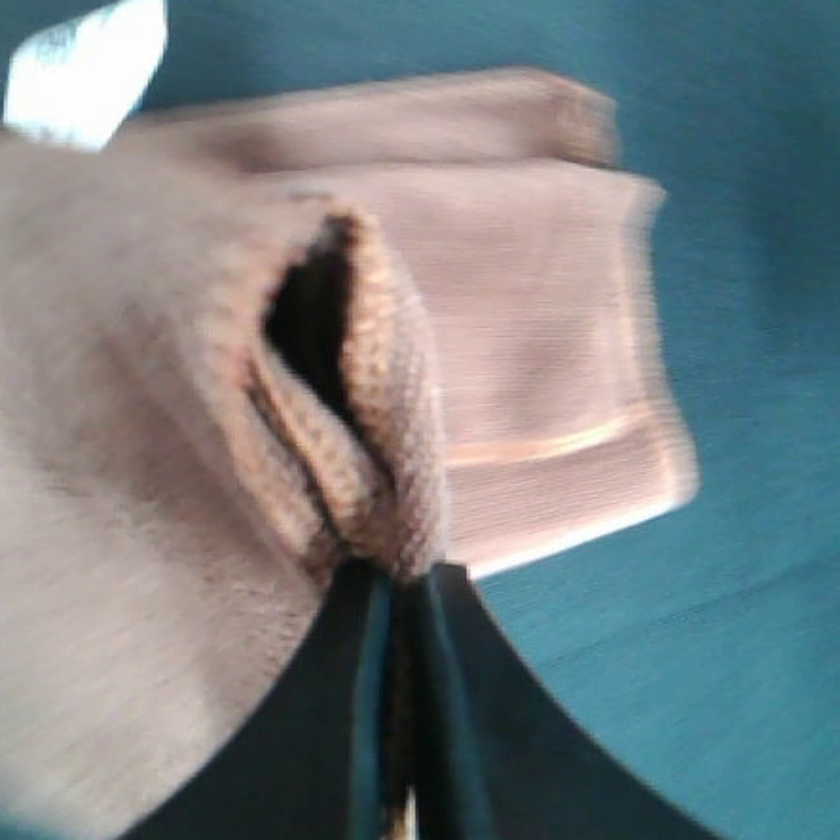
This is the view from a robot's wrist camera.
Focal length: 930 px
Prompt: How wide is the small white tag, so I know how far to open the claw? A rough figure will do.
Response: I'd say 26 mm.

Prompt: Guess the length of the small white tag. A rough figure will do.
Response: Best guess, 39 mm.

